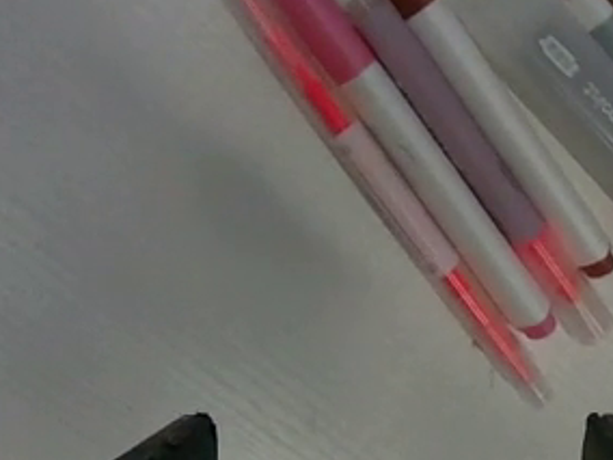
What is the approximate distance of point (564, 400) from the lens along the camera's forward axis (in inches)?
9.85

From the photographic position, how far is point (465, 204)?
0.231 m

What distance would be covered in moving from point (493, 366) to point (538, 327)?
0.061ft

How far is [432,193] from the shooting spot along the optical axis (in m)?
0.231

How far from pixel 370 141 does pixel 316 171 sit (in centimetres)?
1.7

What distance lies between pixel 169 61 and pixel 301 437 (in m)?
0.108

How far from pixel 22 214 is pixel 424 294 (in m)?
0.107

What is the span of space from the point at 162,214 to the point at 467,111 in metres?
0.085

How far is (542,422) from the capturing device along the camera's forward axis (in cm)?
25.0

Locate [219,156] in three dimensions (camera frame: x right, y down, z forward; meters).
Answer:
(-0.022, -0.019, 0.230)

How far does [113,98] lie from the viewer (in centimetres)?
22.5

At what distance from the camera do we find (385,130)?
226 millimetres

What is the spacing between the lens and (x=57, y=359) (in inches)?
9.18

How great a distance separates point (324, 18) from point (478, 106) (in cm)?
4.6

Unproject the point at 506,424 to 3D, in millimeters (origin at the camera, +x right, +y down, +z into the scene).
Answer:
(61, 59, 249)

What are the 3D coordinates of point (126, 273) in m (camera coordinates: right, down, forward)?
(-0.046, 0.012, 0.232)

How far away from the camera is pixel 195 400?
238mm

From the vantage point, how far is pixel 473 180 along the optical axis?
0.231 metres
